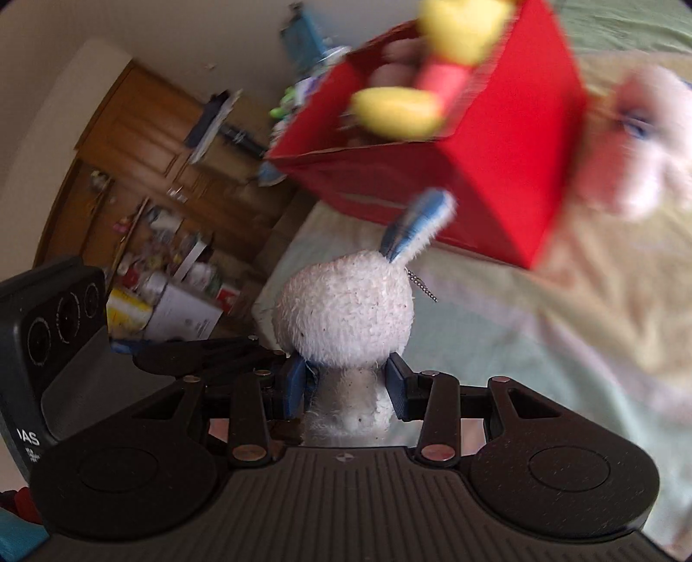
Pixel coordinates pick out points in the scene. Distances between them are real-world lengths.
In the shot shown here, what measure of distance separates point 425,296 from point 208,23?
1499mm

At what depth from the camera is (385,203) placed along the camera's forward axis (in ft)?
0.803

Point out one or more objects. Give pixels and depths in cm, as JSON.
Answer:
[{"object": "cluttered wooden cabinet", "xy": [142, 151], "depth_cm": 208.5}, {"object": "white plush bunny", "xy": [346, 311], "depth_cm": 12.7}, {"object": "red box", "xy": [497, 186], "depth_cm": 14.1}]

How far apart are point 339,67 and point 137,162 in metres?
2.517

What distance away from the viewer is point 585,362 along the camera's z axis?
0.491ft

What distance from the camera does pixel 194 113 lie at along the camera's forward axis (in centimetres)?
218.8

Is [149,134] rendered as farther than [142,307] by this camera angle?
Yes

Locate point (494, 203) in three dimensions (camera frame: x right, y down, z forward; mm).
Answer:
(72, -38, 144)

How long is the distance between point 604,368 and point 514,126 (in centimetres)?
14.5

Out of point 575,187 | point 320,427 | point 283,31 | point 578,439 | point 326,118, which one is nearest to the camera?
point 578,439

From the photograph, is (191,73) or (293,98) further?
(191,73)

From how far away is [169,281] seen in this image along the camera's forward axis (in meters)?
1.891

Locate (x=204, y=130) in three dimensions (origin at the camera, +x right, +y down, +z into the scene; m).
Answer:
(-0.642, -0.679, 1.247)

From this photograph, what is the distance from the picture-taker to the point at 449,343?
0.764 ft

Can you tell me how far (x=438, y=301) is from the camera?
0.845ft

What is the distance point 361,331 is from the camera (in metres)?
0.125

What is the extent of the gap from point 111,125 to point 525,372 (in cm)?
292.8

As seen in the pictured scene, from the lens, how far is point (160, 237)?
95.88 inches
